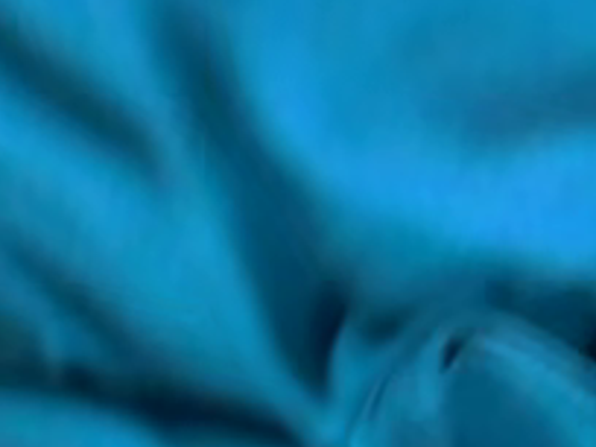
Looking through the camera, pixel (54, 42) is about 13 inches away.
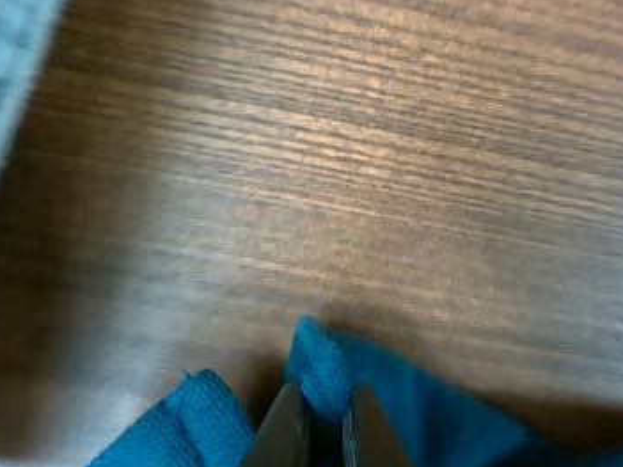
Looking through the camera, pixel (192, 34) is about 5 inches away.
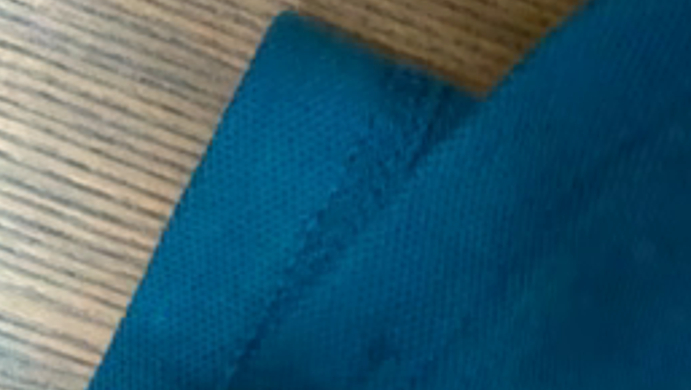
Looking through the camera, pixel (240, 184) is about 5 inches away.
